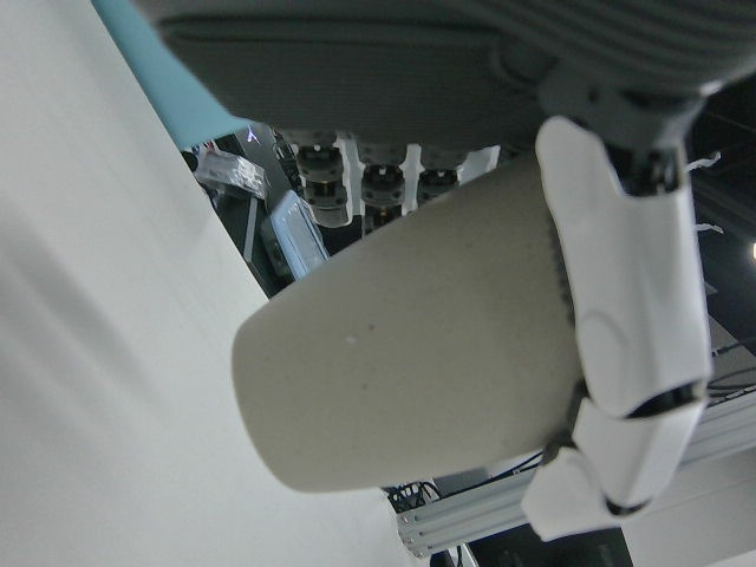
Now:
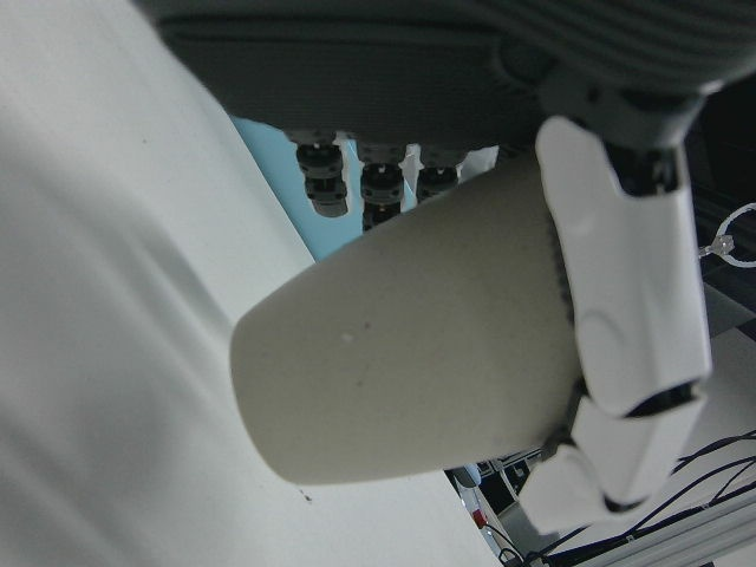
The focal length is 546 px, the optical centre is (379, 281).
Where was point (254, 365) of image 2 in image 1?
moved
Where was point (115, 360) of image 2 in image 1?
out of view
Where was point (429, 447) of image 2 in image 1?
moved
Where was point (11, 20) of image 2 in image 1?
out of view
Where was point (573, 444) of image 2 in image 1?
on the gripper
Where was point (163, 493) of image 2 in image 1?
out of view
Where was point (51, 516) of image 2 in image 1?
out of view
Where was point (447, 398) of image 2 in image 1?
moved
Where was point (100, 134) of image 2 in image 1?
out of view
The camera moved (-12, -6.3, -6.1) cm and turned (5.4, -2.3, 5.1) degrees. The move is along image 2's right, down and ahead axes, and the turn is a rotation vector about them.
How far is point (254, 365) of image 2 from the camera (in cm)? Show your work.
Match in image 1: it moved, so can't triangulate
Depth ≈ 13.4 cm
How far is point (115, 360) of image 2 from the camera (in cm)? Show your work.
Match in image 1: out of view, so can't triangulate
Depth ≈ 18.6 cm
